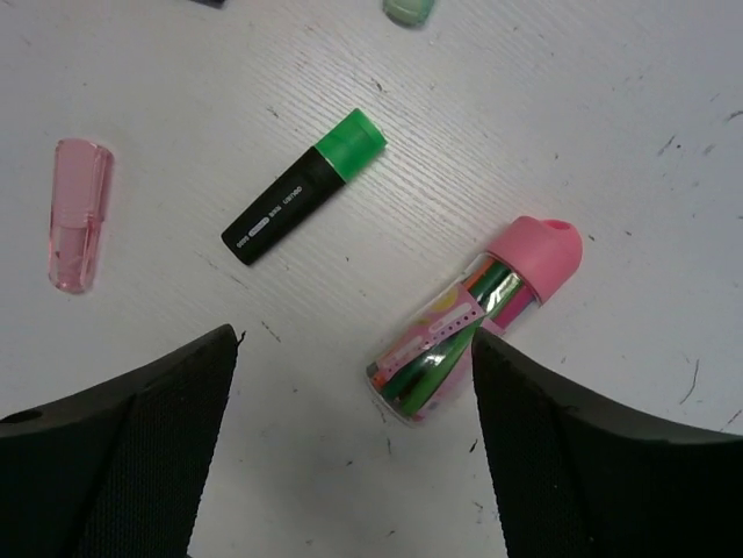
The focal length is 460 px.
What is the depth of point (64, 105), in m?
0.256
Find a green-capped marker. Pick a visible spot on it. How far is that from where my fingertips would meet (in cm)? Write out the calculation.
Where the fingertips would meet: pixel (352, 336), depth ≈ 14.9 cm
Green-capped marker: pixel (304, 187), depth ≈ 24.8 cm
Forward = object depth − fingertip depth = 24.8 − 14.9 = 9.9 cm
Right of the fingertips ≈ -3.0 cm
Down from the fingertips ≈ -7.0 cm
Straight-line distance = √(forward² + right² + down²) = √(9.9² + (-3.0)² + (-7.0)²) = 12.5 cm
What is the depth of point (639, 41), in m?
0.257
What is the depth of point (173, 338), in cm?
26.7
